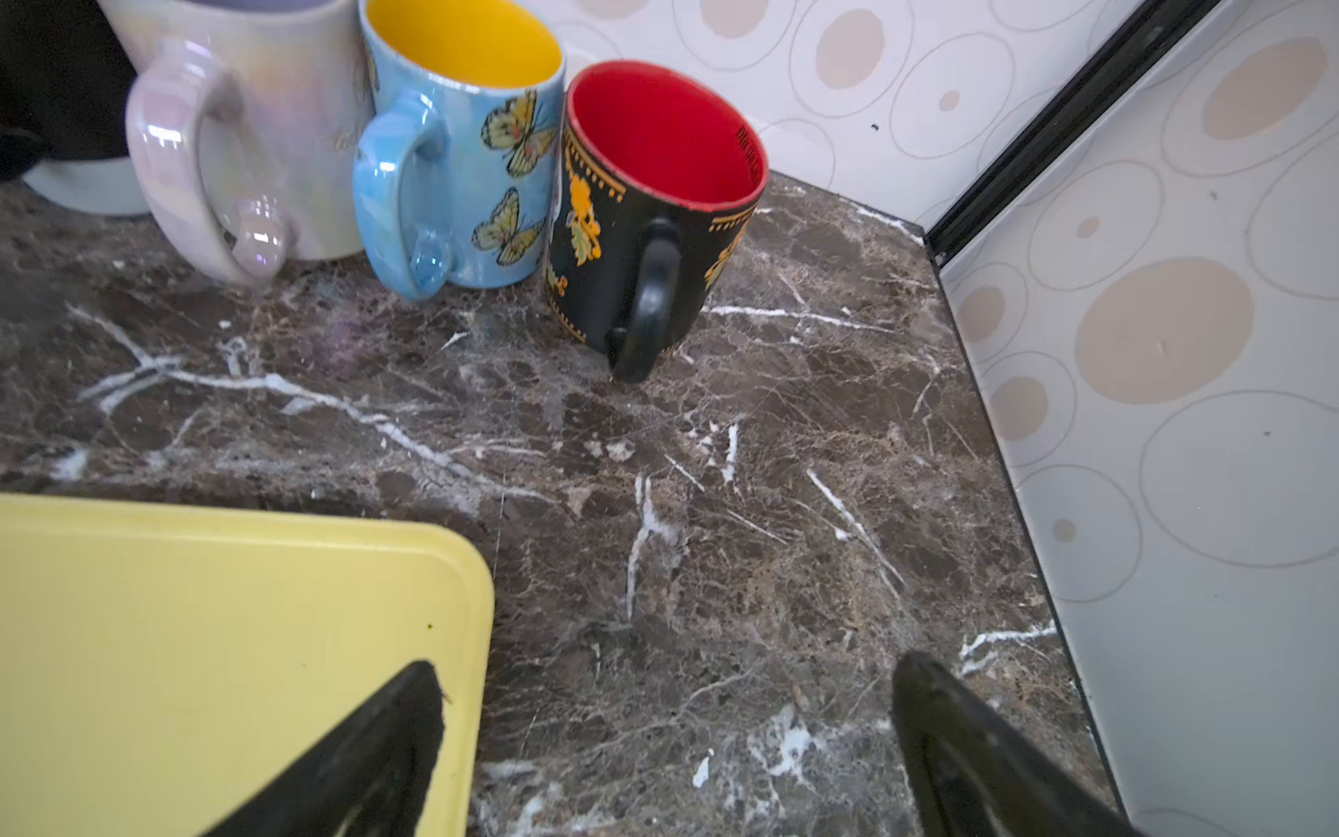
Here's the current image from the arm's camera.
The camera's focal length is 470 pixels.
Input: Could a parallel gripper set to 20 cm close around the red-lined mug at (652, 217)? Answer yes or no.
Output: Yes
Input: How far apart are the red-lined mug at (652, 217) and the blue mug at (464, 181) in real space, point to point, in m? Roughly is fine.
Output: Roughly 0.09 m
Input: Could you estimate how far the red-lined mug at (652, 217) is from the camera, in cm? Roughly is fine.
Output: Roughly 21 cm
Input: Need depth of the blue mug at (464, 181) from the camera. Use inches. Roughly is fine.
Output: Roughly 9 in
